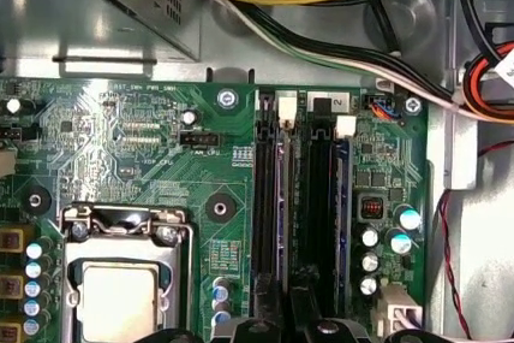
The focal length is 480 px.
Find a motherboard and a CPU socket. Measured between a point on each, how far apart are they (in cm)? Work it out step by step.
Motherboard: pixel (63, 219), depth ≈ 18.7 cm
CPU socket: pixel (127, 258), depth ≈ 18.6 cm
Gap across the image ≈ 3.0 cm
Depth gap = 18.7 - 18.6 = 0.1 cm
Total distance = √(gap across the image² + depth gap²) = √(3.0² + 0.1²) = 3.0 cm
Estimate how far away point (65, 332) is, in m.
0.184
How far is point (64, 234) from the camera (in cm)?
18.6
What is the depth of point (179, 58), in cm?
19.0
